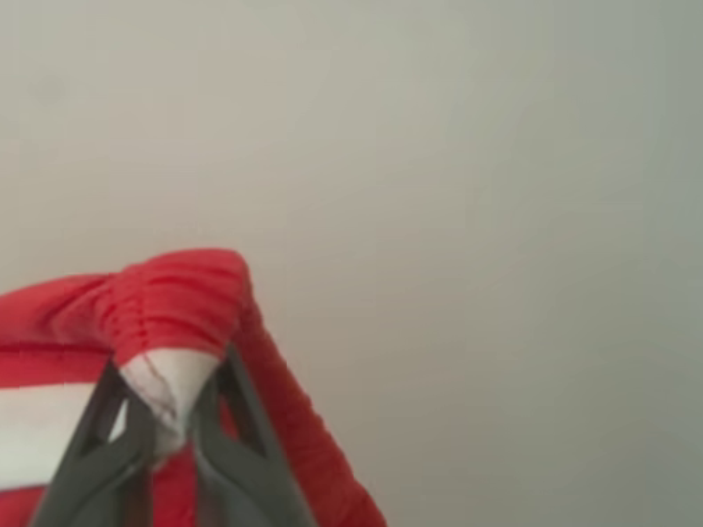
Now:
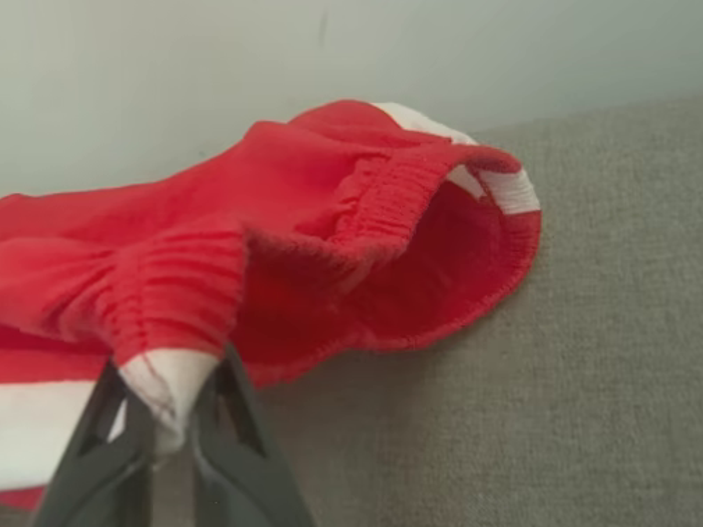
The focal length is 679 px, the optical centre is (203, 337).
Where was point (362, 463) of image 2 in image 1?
out of view
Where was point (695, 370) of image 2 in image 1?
out of view
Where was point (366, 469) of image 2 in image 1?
out of view
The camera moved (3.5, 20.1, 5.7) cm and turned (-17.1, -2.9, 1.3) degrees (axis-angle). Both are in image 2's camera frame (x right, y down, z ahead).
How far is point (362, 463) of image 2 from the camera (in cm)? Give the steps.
Match in image 1: out of view, so can't triangulate
Depth by eye: about 16.0 cm
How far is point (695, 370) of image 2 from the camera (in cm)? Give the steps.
Match in image 1: out of view, so can't triangulate
Depth by eye: about 13.9 cm
